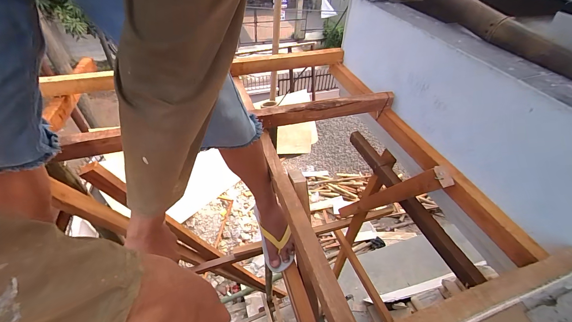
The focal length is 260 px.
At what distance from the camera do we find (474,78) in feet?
1.913

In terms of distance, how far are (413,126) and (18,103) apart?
969mm

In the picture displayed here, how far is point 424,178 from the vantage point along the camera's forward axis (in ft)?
2.446

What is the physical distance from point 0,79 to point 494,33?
3.378 ft

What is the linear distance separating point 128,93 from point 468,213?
78.2 centimetres

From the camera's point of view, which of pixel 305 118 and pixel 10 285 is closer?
pixel 10 285

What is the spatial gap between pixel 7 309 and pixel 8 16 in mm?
465

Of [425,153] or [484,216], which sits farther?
[425,153]

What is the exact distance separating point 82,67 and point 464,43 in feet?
4.785

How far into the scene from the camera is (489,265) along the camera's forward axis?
2.362 feet

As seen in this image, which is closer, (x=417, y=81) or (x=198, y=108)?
(x=198, y=108)

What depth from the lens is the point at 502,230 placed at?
1.973 feet

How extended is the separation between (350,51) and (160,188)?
38.98 inches

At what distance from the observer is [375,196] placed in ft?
3.858

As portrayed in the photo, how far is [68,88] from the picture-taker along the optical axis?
37.68 inches

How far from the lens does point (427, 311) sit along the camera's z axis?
0.407m

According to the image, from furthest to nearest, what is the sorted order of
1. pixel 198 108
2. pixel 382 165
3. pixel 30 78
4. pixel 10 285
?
pixel 382 165 > pixel 30 78 > pixel 198 108 > pixel 10 285

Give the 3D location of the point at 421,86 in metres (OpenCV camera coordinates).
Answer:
(0.404, -0.222, 0.774)

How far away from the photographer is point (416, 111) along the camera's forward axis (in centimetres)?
82.1

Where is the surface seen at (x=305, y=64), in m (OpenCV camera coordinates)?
(0.091, -0.437, 1.181)

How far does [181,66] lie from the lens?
25.8 cm

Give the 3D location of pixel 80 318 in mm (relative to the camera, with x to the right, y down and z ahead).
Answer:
(-113, 87, 143)

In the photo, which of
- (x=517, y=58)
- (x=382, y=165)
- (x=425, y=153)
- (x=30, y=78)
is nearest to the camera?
(x=30, y=78)
